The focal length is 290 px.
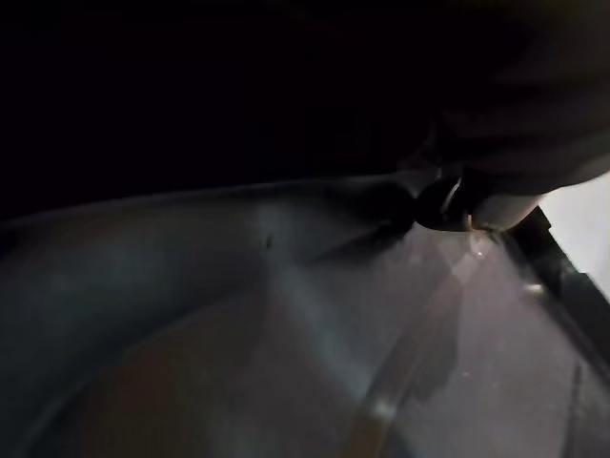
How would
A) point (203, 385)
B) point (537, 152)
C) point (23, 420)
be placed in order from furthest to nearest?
point (203, 385), point (23, 420), point (537, 152)

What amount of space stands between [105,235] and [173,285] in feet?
0.10

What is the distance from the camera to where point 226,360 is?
120 mm

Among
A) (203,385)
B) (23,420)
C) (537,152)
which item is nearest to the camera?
(537,152)

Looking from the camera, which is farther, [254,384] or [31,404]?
[254,384]

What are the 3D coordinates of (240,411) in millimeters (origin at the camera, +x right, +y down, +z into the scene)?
(-28, 68, 114)

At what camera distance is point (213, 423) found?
0.351ft

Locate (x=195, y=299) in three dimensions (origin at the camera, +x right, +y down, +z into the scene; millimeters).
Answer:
(-49, 25, 121)

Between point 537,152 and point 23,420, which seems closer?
point 537,152

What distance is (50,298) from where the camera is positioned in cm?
9.2

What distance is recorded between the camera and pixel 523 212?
8.2 centimetres

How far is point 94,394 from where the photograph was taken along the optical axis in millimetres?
94

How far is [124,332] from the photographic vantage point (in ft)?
0.34

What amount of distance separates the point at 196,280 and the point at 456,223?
0.11m

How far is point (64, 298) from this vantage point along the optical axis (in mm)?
94

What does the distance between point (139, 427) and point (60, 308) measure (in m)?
0.05

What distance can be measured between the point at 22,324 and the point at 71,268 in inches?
0.79

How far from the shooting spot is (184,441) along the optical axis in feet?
0.33

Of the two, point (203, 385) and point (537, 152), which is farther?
point (203, 385)

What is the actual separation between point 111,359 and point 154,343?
1.3 centimetres

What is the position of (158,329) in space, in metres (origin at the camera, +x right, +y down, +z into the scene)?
(-0.059, 0.034, 0.110)

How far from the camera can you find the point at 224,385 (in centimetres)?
11.5
